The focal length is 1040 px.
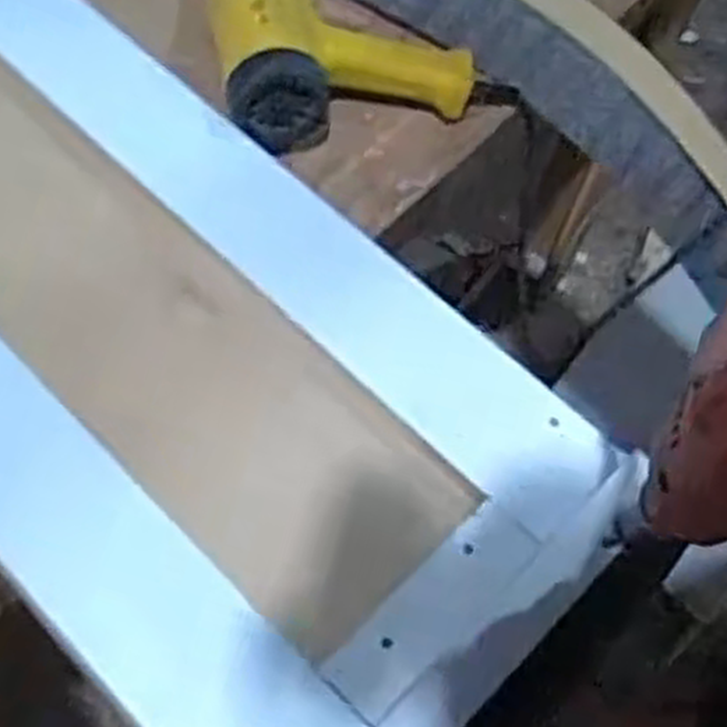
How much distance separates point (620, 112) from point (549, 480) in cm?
35.8

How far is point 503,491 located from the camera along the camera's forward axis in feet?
1.94

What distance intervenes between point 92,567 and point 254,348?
17.1 cm

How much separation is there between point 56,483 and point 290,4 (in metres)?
0.38

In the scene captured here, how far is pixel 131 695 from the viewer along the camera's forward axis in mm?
515

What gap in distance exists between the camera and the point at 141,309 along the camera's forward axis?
0.66m

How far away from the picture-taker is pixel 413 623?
0.55 metres

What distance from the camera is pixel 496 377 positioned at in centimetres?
63.0

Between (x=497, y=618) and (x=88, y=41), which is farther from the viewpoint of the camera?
(x=88, y=41)

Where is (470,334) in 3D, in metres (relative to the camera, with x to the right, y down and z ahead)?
(0.066, -0.018, 0.643)

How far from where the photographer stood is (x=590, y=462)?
1.949 feet

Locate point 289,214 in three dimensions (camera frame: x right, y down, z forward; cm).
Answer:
(-4.8, -9.7, 67.3)

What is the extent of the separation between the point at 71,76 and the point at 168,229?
138 millimetres

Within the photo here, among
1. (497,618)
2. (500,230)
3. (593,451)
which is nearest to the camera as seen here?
(497,618)

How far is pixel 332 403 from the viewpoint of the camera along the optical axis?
0.62m

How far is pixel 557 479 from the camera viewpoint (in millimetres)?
590

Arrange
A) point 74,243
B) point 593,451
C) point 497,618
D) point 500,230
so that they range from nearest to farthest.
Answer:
1. point 497,618
2. point 593,451
3. point 74,243
4. point 500,230

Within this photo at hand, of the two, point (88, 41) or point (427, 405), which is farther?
point (88, 41)

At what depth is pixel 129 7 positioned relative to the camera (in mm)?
807

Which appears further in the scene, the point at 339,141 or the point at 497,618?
the point at 339,141

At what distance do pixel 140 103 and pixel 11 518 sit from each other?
299mm

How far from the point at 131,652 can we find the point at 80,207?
304 millimetres

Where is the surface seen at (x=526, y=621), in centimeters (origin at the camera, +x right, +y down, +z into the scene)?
(8.3, 13.1, 53.7)
